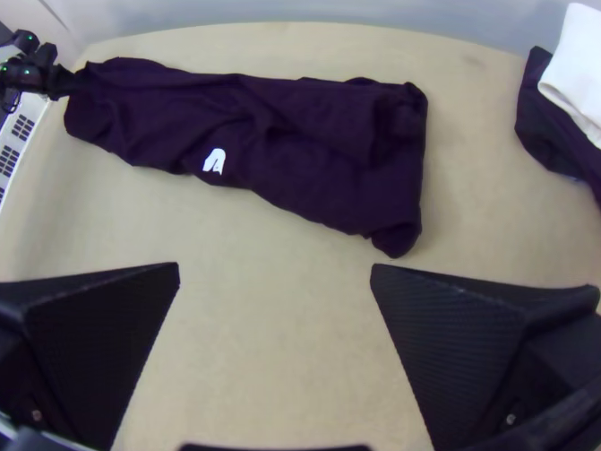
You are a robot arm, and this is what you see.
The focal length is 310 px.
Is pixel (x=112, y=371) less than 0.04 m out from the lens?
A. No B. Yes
A
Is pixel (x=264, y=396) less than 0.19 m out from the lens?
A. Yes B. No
B
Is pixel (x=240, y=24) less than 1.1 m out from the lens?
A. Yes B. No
A
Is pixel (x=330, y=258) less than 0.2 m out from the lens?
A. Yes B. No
B
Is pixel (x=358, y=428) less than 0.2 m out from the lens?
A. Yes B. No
B
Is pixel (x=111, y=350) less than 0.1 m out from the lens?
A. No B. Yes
B
